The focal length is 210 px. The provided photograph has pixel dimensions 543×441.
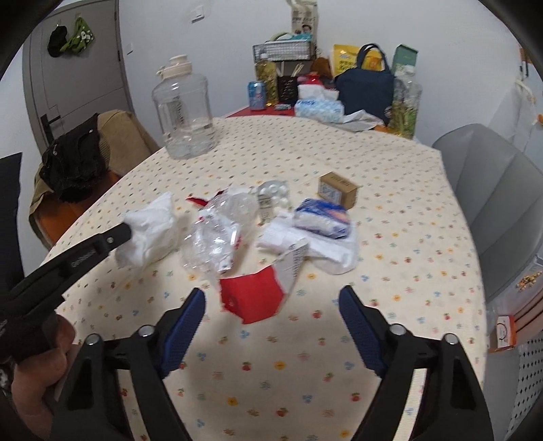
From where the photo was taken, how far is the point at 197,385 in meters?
0.125

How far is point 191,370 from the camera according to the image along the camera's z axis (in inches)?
5.25

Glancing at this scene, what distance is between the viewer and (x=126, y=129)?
1.516 feet

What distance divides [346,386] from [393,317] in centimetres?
7.6

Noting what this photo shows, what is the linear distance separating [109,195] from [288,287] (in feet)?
1.288

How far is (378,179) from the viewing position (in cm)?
31.1

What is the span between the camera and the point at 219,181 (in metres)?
0.320

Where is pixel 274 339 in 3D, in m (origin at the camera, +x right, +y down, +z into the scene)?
(0.002, 0.087, 0.154)

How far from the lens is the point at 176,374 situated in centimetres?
12.9

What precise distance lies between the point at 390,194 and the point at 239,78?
102.8cm

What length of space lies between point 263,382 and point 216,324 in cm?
6.4

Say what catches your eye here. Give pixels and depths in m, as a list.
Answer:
- table (339, 373): 0.129 m
- white plastic bag (149, 234): 0.187 m
- red wrapper (251, 299): 0.163 m
- crushed bottle (217, 234): 0.187 m

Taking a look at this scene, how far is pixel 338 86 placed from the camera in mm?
541

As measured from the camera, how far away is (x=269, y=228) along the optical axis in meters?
0.199

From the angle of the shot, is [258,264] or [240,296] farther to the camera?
[258,264]

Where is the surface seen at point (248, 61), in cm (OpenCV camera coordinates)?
(-11.8, -87.4, 79.3)

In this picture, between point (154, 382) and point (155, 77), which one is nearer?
point (154, 382)

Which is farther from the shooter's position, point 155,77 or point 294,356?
point 155,77
